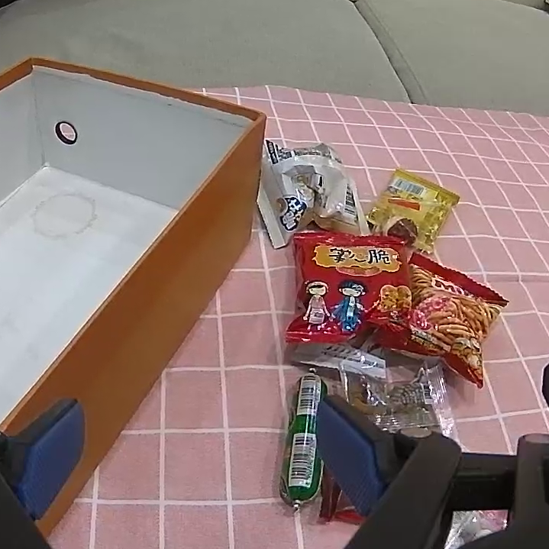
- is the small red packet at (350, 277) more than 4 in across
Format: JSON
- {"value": false}
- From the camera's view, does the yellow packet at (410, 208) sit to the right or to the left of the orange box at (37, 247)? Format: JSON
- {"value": "right"}
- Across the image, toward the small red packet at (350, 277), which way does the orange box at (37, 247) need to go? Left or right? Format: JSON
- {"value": "right"}
